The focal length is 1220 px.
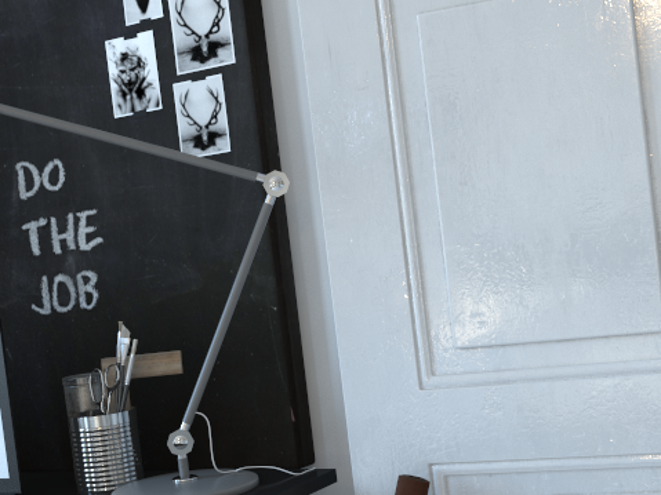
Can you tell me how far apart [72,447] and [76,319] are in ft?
0.94

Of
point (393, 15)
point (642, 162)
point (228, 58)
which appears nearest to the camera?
point (642, 162)

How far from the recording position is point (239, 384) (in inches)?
82.5

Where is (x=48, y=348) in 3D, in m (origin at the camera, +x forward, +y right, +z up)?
(2.30, -0.53, -0.19)

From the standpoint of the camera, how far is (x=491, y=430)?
1782mm

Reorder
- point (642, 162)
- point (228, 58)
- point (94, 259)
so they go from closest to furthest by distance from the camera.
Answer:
point (642, 162)
point (228, 58)
point (94, 259)

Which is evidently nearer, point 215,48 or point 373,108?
point 373,108

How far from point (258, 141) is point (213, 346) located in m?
0.38

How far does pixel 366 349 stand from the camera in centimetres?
185

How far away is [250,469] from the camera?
6.88 ft

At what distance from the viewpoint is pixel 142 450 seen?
2207mm

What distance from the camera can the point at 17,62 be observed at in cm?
230

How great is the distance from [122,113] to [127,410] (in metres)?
0.54

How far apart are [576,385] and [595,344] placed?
0.21 ft

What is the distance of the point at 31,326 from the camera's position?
7.62 ft

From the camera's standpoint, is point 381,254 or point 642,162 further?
point 381,254

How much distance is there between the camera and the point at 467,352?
70.8 inches

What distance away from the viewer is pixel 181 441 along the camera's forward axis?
187 centimetres

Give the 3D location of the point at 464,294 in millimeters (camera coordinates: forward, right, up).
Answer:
(1789, 195, -69)

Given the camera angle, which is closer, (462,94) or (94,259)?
(462,94)

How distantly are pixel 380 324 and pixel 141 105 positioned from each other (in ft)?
2.09

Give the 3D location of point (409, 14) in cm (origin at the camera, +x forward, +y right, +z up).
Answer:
(181, 11, 34)

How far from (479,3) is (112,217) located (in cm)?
81
